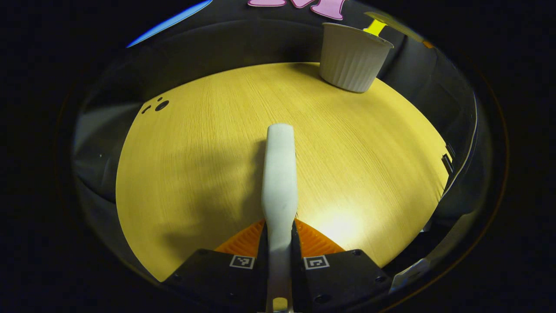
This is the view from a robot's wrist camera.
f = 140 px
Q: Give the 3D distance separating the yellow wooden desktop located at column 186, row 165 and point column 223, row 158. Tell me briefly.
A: Best guess: 6 cm.
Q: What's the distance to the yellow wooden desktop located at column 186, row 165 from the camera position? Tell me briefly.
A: It's 18 cm away.
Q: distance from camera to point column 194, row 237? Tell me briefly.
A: I'd estimate 13 cm.
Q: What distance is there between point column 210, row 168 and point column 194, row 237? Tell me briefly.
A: It comes to 11 cm.
